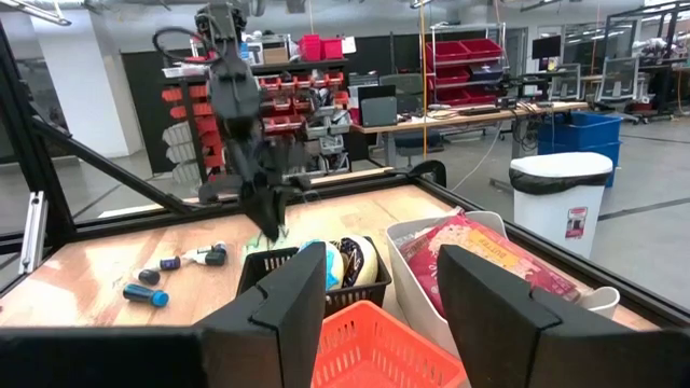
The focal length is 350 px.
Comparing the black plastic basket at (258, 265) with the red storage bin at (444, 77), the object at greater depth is the red storage bin.
